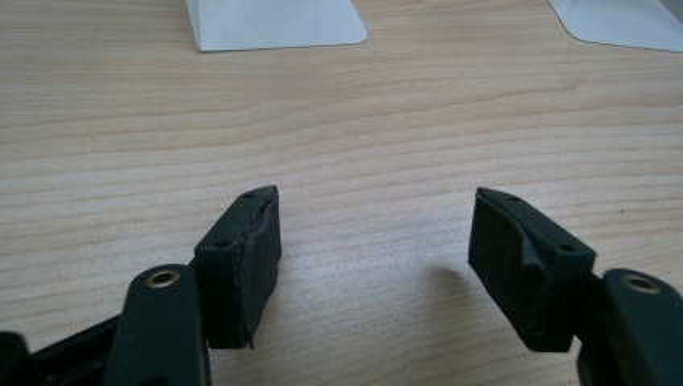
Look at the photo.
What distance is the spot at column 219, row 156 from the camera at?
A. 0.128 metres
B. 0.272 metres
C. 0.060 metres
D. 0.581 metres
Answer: A
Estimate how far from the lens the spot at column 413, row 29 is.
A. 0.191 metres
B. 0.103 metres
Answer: A
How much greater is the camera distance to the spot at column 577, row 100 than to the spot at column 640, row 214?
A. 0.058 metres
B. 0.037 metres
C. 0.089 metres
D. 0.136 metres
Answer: B
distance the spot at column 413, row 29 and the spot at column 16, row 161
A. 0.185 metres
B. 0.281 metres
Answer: A
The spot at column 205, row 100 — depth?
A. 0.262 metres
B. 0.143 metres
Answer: B
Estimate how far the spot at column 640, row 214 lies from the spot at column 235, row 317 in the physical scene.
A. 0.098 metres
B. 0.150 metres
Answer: B
